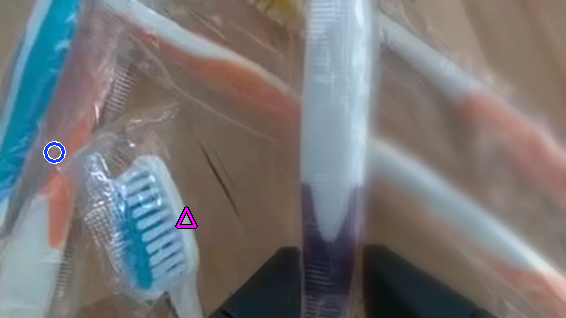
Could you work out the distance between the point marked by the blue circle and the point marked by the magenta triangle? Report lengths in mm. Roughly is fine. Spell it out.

Thirty-four millimetres.

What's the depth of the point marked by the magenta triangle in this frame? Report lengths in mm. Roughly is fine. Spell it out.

One hundred eighteen millimetres.

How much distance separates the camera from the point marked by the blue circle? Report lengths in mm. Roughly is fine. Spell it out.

One hundred seventeen millimetres.

